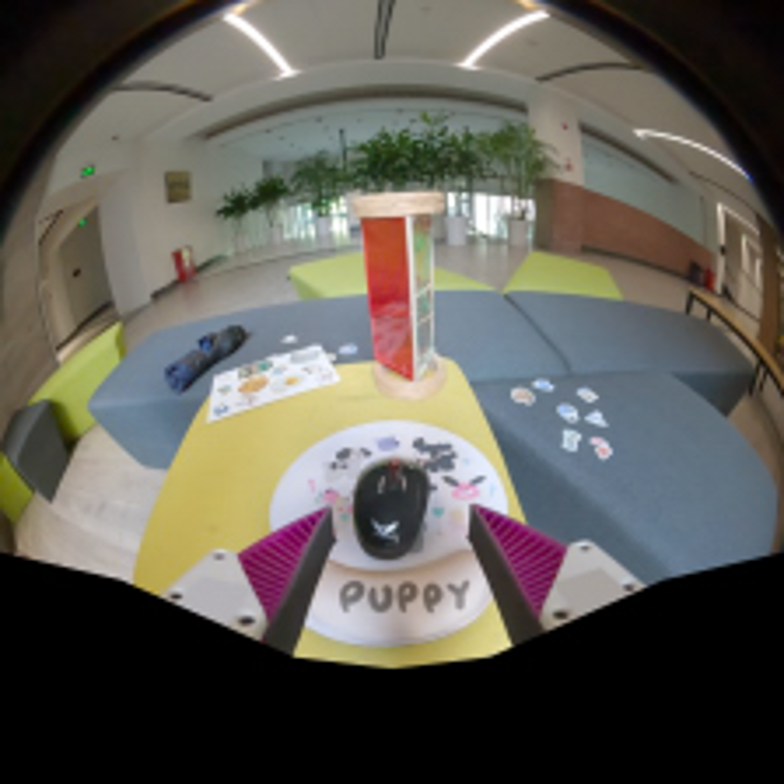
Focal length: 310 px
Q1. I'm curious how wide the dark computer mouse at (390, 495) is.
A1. 5.5 centimetres.

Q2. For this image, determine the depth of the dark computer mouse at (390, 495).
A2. 23.1 centimetres.

